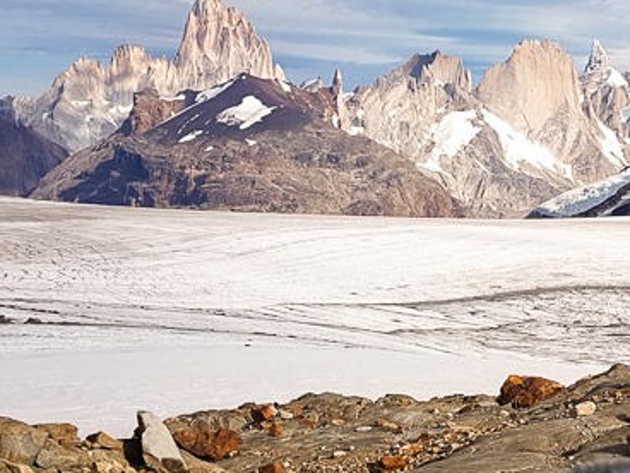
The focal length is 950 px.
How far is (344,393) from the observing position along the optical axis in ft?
49.3

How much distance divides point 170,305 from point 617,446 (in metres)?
16.9

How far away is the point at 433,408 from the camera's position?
1284 centimetres

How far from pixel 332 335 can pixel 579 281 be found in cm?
837

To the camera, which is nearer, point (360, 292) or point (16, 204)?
point (360, 292)

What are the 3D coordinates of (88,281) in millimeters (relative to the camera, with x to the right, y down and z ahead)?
(-6106, 1331, 27784)

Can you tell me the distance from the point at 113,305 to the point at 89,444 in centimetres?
1351

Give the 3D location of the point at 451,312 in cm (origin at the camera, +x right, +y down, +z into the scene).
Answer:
(345, 194, 2376)

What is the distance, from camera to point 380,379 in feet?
52.6

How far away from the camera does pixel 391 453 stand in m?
10.8

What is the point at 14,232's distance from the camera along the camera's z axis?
34.7 meters

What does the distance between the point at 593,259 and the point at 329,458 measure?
19.1 m

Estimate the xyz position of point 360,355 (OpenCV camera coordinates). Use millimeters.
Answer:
(879, 2279, 18079)

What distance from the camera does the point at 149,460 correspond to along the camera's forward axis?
10.4m

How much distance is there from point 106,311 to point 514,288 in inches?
411

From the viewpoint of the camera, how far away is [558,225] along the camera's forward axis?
3793 cm

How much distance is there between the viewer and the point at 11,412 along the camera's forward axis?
13817 millimetres

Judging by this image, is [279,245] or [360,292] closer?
[360,292]

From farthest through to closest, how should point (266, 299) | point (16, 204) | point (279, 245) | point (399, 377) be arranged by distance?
1. point (16, 204)
2. point (279, 245)
3. point (266, 299)
4. point (399, 377)

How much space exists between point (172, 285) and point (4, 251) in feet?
23.3

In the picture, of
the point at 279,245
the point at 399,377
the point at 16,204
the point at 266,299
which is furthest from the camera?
the point at 16,204

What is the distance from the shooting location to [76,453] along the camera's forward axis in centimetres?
1041
